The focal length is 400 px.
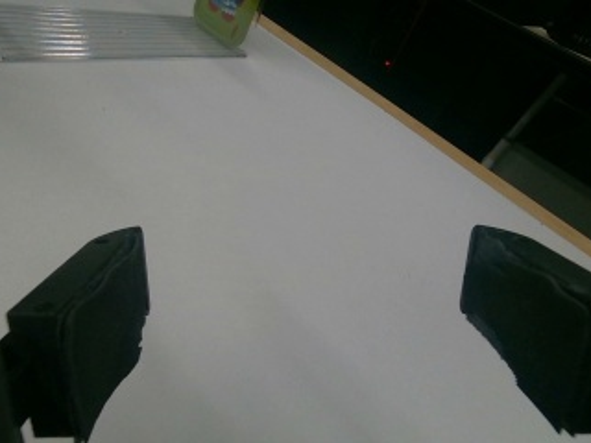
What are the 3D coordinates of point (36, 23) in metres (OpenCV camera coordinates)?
(-0.216, -0.165, 0.319)

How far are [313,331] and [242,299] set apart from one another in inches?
1.55

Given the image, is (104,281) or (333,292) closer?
(104,281)

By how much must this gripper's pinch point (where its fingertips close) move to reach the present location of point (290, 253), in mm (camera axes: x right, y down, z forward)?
(-5, 13, 128)

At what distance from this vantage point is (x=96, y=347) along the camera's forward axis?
2.66 inches

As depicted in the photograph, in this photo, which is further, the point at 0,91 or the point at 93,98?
the point at 93,98

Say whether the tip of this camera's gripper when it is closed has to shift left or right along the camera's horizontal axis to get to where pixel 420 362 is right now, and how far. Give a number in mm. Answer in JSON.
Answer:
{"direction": "right", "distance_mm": 64}

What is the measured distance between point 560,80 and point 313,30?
0.871 meters

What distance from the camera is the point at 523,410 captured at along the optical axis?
221 mm

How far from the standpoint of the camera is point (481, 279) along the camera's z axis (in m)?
0.091

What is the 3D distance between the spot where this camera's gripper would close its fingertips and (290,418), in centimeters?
9.5

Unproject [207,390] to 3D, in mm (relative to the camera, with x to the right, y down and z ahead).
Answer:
(-36, 70, 163)

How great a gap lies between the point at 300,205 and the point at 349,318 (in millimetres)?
89

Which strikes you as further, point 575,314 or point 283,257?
point 283,257

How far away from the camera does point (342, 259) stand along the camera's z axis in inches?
10.04

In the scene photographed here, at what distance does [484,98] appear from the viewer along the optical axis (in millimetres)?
1618

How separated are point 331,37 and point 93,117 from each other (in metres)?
1.428

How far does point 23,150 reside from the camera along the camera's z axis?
8.54 inches

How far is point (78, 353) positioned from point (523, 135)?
1.759m

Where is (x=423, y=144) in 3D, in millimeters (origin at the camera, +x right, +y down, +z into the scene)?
(138, -83, 442)

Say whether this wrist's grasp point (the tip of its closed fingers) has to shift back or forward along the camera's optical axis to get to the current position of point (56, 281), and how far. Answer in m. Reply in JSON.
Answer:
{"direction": "back", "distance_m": 0.044}

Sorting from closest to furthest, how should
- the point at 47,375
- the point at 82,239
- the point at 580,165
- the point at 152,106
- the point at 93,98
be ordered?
1. the point at 47,375
2. the point at 82,239
3. the point at 93,98
4. the point at 152,106
5. the point at 580,165

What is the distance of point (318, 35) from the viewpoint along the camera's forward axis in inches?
59.87

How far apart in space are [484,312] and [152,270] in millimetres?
153

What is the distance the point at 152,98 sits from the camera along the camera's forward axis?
307 mm

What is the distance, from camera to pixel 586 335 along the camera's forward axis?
66 millimetres

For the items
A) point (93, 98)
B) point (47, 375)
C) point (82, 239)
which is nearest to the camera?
point (47, 375)
